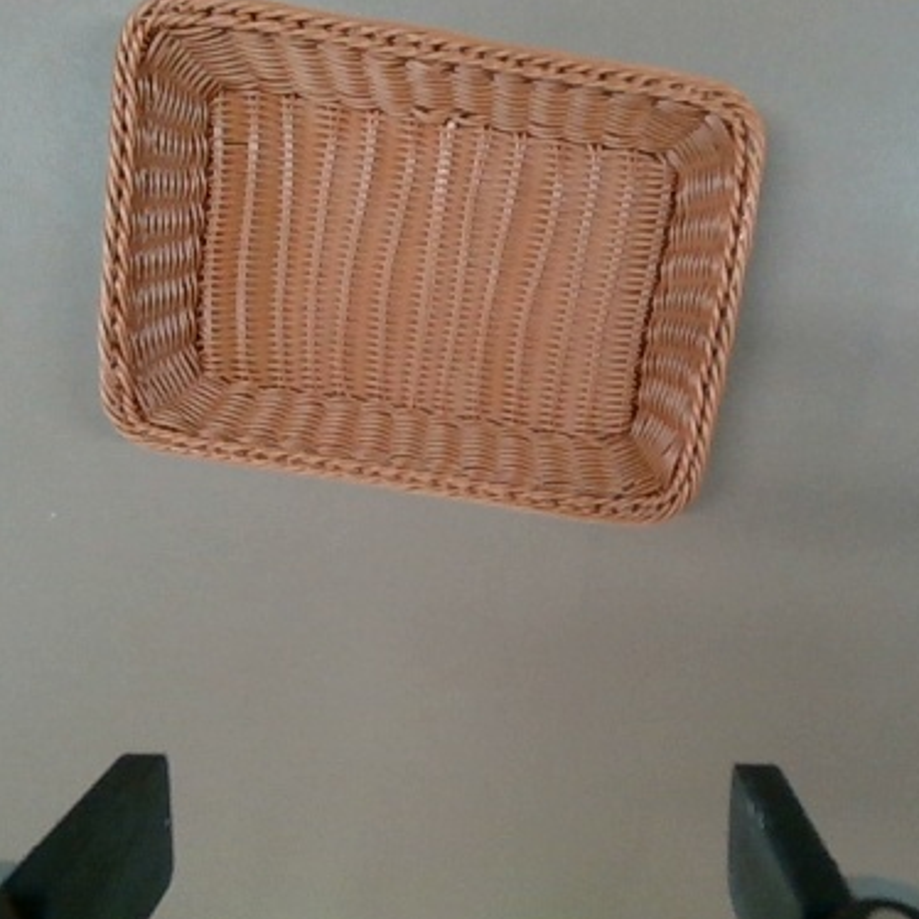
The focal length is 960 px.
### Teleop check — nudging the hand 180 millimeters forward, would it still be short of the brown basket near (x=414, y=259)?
Yes

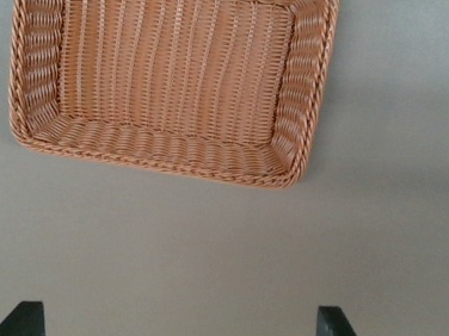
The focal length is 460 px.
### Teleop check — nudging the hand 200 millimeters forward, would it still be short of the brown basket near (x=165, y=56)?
Yes

